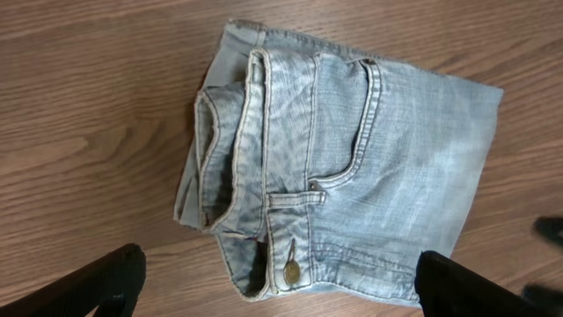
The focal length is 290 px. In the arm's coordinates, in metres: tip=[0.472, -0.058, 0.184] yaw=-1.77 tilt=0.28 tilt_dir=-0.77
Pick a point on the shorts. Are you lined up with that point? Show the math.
Shorts: pixel (352, 158)
Where the gripper would land: (255, 167)
Gap right in the image ≈ 0.088 m
Gap up in the image ≈ -0.002 m
Image right, in the arm's axes = (cos(yaw), sin(yaw)) = (cos(-1.77), sin(-1.77)) = (-0.198, -0.980)
Image up, in the arm's axes = (-sin(yaw), cos(yaw)) = (0.980, -0.198)
Move = gap right × image right + gap up × image up = 0.088 × (-0.198, -0.980) + (-0.002) × (0.980, -0.198) = (-0.019, -0.086) m
Goal = tip + move = (0.472, -0.058) + (-0.019, -0.086) = (0.453, -0.144) m
Length of the move = √((-0.019)² + (-0.086)²) = 0.088 m
Lined up (within 0.02 m)? 0.088 ≥ 0.02, so no
